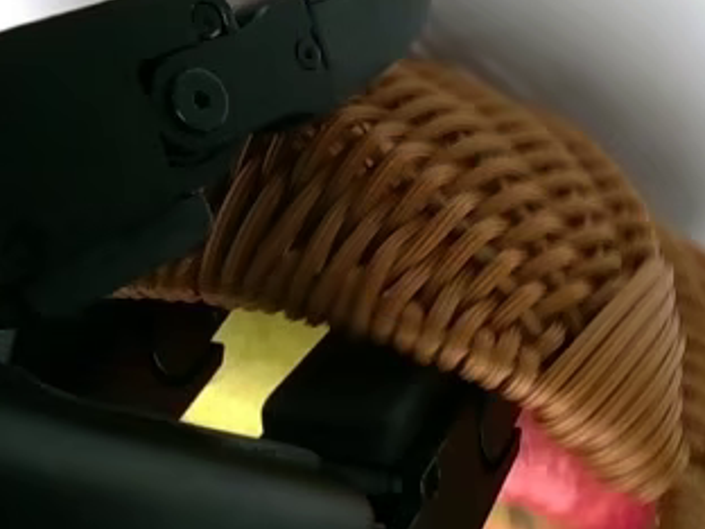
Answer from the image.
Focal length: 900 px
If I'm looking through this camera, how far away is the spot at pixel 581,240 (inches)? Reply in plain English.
Measured from the camera, the spot at pixel 581,240 is 5.1 in away.
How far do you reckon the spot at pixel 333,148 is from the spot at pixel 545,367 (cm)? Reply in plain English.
The spot at pixel 333,148 and the spot at pixel 545,367 sit about 4.1 cm from each other.
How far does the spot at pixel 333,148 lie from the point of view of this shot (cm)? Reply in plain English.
The depth of the spot at pixel 333,148 is 12.0 cm.
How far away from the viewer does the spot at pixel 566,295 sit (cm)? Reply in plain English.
The camera is separated from the spot at pixel 566,295 by 12.5 cm.
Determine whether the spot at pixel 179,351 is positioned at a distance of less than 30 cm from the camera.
Yes
